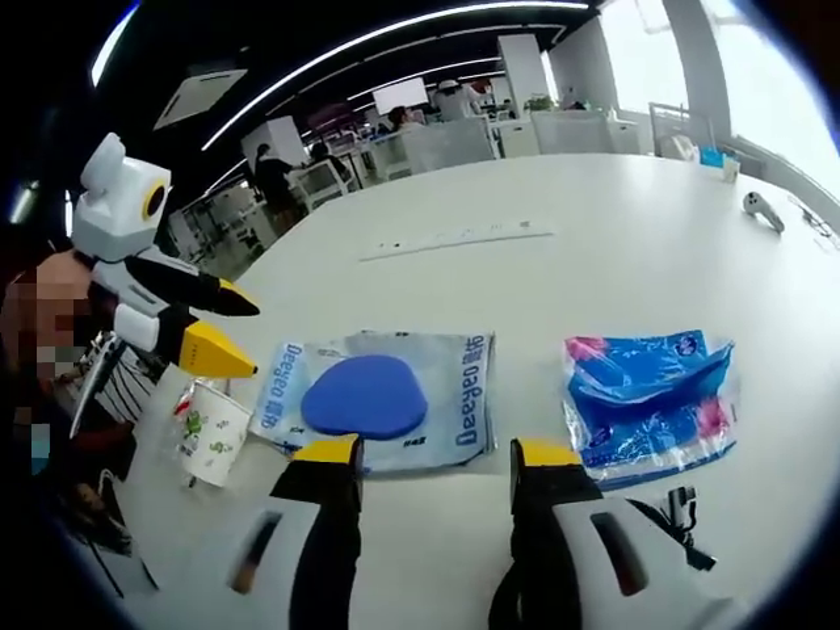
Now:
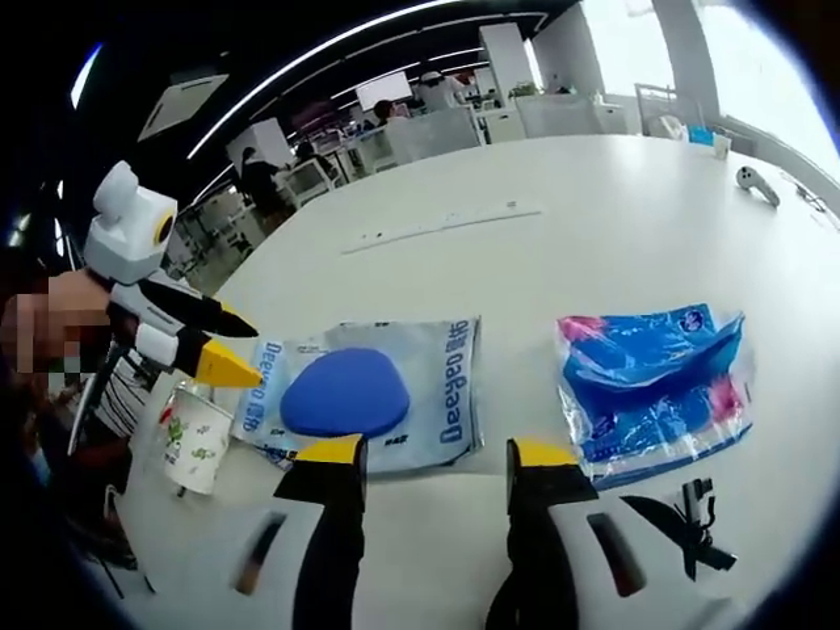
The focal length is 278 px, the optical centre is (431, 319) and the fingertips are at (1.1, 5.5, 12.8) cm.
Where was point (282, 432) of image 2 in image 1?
[302, 430]
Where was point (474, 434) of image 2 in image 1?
[488, 438]
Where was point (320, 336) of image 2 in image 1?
[341, 341]
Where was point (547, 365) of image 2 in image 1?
[554, 380]
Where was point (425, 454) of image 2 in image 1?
[442, 455]
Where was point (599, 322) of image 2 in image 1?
[601, 343]
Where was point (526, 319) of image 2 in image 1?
[537, 336]
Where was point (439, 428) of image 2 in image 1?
[455, 432]
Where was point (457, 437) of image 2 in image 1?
[472, 441]
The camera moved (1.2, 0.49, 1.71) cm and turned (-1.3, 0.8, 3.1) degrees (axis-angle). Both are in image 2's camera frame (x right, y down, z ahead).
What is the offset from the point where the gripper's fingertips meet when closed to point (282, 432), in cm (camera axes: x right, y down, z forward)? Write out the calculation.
Same point in image 1: (302, 430)
Lens distortion: too large to triangulate
Estimated depth: about 18.2 cm
Right of the camera: about -11.6 cm
Down from the camera: about 8.9 cm
Offset = (right, down, depth) - fingertips = (-11.6, 8.9, 18.2) - (1.1, 5.5, 12.8) = (-12.7, 3.4, 5.4) cm
If I closed now, would that point be between the fingertips? no
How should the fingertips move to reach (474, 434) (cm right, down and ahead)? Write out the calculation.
Same point in image 1: (488, 438)
Lens distortion: too large to triangulate
Estimated depth: about 12.8 cm
Right of the camera: about 2.1 cm
Down from the camera: about 5.7 cm
Offset = (right, down, depth) - fingertips = (2.1, 5.7, 12.8) - (1.1, 5.5, 12.8) = (1.0, 0.2, 0.0) cm
If I closed now, would that point be between the fingertips? yes
